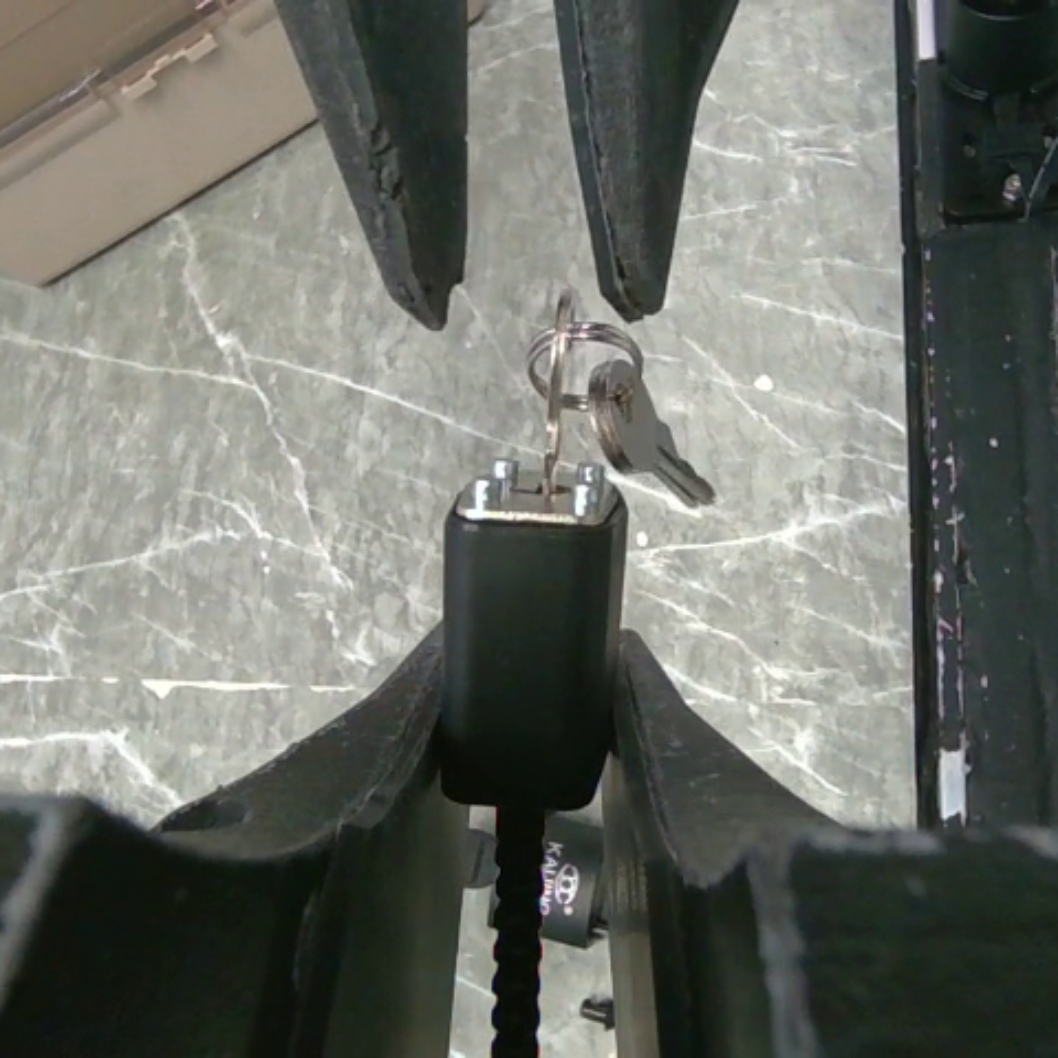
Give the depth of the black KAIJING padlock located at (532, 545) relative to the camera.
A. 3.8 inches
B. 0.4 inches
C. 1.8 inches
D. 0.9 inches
A
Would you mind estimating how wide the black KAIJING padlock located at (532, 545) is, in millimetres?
18 millimetres
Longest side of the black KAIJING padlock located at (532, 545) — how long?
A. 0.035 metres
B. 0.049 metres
A
